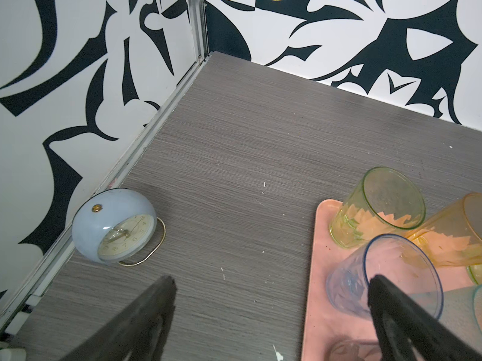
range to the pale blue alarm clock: 9.5 inches
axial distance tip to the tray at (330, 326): 4.3 inches
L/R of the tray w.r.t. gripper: right
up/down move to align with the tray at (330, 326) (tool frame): 9.2 inches down
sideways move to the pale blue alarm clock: 7.2 inches left
